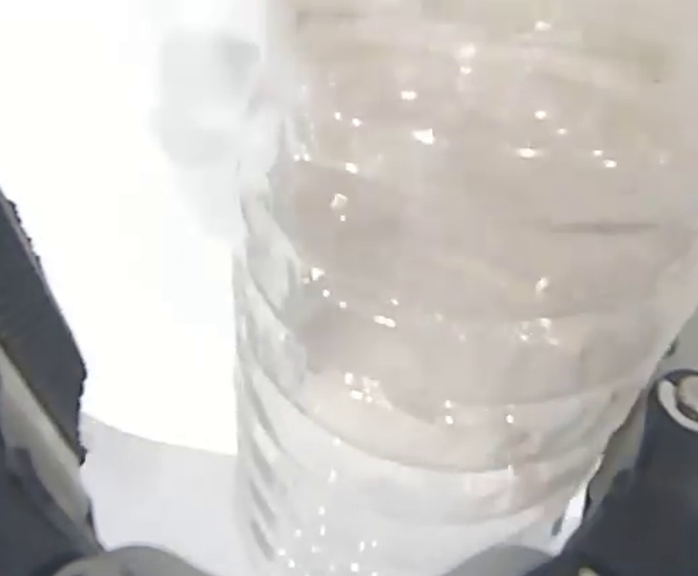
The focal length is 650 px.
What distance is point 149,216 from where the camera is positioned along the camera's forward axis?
0.553 ft

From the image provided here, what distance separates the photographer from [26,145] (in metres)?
0.165

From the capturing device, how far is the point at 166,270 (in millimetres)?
184

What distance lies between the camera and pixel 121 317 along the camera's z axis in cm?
21.1

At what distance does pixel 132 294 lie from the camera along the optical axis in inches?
7.86

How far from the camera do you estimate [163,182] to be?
157 millimetres

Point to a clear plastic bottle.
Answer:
[521, 106]
